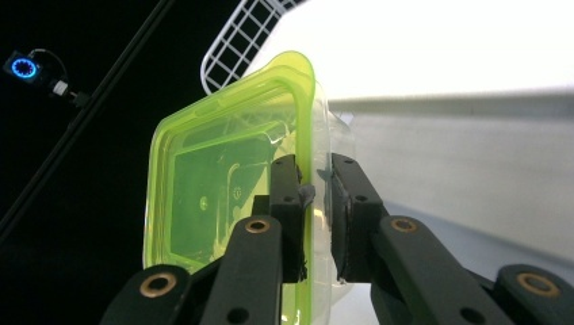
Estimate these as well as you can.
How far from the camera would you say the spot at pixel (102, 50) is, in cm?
99.2 centimetres
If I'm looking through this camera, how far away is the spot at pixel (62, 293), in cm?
107.2 centimetres
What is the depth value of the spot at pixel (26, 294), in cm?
102.1 centimetres
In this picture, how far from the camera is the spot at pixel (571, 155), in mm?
236 millimetres
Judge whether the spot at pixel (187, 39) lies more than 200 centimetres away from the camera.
nope
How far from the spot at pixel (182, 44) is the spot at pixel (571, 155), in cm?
115.3 centimetres
